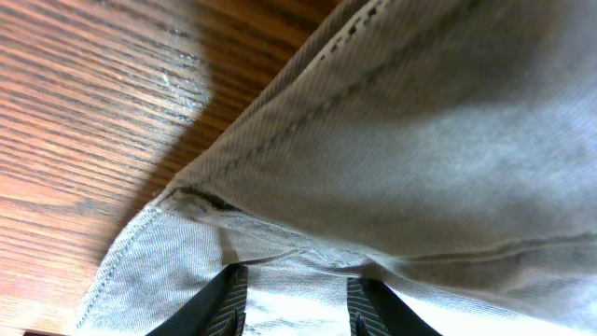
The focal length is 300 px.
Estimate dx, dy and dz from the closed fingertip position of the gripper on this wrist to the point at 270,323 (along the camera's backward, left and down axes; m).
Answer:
(-0.021, 0.011, 0.026)

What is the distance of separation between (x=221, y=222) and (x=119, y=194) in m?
0.028

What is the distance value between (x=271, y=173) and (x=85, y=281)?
4.57 inches

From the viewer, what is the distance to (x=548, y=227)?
0.065 m

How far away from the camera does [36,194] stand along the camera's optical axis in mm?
80

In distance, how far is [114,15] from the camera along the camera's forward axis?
0.044 metres

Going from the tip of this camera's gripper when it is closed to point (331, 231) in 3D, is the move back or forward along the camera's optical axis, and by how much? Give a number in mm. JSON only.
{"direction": "back", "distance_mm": 25}

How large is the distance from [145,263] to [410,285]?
79 millimetres

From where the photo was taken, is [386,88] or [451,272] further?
[451,272]

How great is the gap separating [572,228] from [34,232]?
148 millimetres

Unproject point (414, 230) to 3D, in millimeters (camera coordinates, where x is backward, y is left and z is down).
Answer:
(-68, -26, 14)

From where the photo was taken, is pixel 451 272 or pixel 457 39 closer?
pixel 457 39

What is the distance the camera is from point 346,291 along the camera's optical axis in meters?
0.098

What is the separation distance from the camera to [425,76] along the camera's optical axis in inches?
1.86

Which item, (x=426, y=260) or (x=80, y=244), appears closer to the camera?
(x=426, y=260)

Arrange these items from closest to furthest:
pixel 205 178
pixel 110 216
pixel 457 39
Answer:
pixel 457 39
pixel 205 178
pixel 110 216

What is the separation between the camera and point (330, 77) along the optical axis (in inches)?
1.89

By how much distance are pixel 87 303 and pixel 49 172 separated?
6.9 centimetres

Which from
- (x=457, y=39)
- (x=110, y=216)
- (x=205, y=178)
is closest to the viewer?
(x=457, y=39)

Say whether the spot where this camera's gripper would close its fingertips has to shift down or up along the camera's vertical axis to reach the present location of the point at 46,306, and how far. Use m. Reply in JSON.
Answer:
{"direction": "down", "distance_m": 0.038}

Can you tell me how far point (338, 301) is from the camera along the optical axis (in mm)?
104

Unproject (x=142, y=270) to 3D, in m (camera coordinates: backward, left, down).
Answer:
(-0.092, 0.048, 0.031)

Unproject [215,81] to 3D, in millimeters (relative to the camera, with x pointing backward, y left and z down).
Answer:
(-51, 14, -15)

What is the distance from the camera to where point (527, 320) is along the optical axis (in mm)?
104

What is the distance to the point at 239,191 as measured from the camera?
2.54 inches

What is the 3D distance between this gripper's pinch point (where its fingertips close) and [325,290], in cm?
1.1
